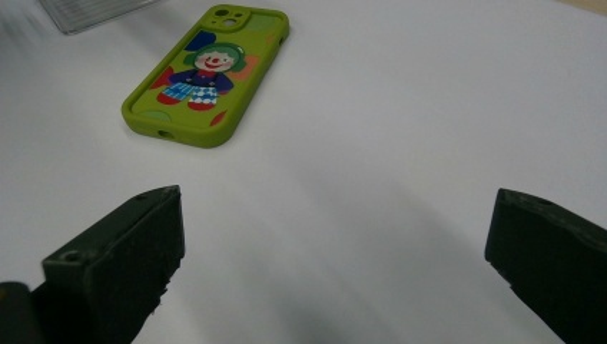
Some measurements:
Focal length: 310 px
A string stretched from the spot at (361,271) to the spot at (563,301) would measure 8.9cm.
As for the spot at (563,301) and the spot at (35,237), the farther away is the spot at (35,237).
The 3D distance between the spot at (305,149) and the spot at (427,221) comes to 8.1cm.
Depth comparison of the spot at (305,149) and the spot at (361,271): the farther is the spot at (305,149).
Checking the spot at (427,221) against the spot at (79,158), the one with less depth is the spot at (427,221).
